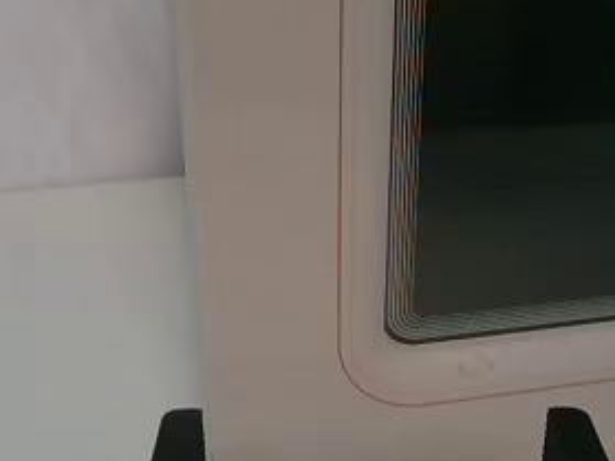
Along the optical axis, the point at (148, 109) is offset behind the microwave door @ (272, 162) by 302 millimetres.
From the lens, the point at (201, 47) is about 210 millimetres away.
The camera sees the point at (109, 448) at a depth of 351 millimetres.
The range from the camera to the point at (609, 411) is 299 millimetres.
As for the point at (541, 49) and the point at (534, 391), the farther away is the point at (534, 391).
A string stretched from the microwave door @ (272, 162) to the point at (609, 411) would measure 152 millimetres.
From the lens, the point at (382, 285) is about 258 millimetres away.
